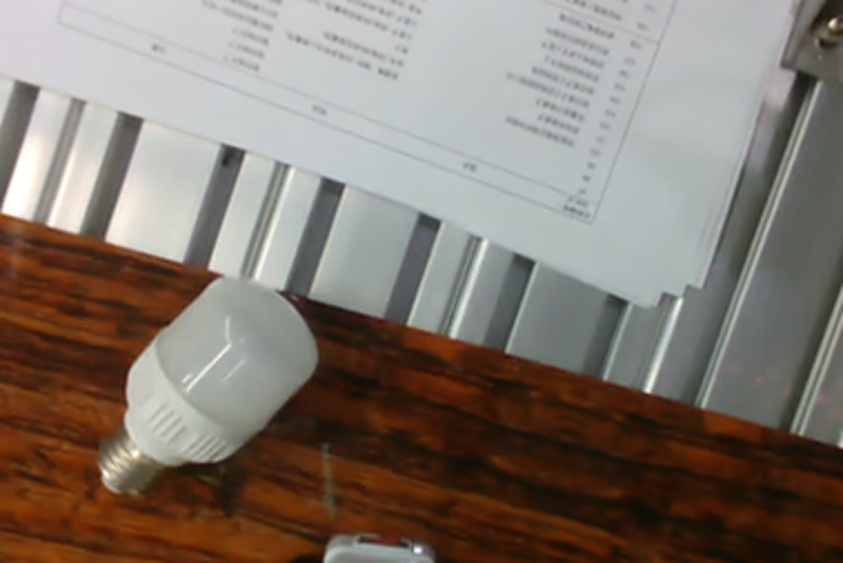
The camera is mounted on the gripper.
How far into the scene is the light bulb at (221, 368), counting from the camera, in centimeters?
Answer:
~33.3 cm
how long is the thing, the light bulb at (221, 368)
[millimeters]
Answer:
~95 mm
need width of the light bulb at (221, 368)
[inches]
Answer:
~1.8 in
